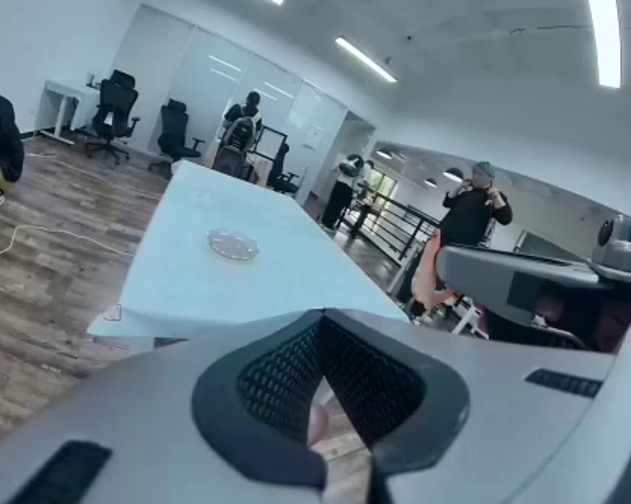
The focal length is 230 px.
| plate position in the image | x=230, y=245 |
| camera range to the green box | can't see any green box |
